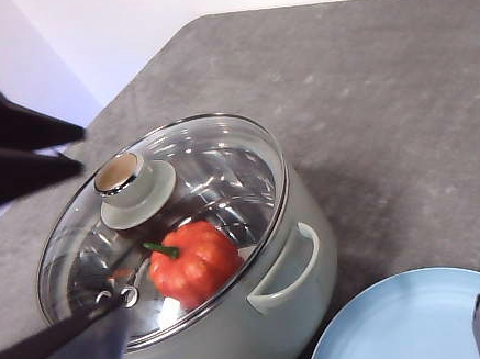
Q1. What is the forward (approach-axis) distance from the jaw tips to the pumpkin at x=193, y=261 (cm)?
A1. 26 cm

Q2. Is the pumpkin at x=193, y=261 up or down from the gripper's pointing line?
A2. Down

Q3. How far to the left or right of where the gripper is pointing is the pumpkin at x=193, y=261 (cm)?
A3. Left 9 cm

